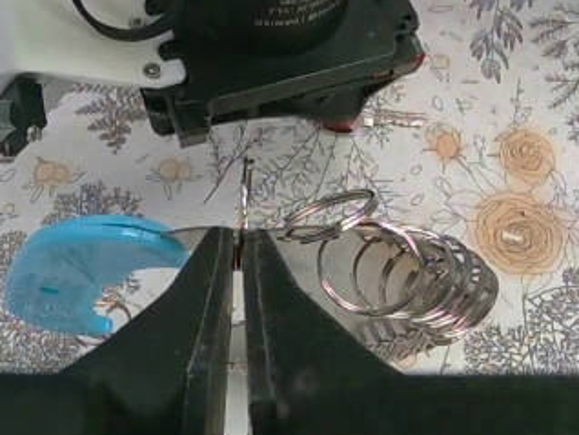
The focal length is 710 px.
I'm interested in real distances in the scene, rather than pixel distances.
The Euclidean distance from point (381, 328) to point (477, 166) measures 9.2 cm.
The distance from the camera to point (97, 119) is 34.5 cm.
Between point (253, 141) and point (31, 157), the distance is 10.8 cm.
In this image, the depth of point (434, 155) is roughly 34.2 cm.
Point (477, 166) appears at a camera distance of 34.0 cm.
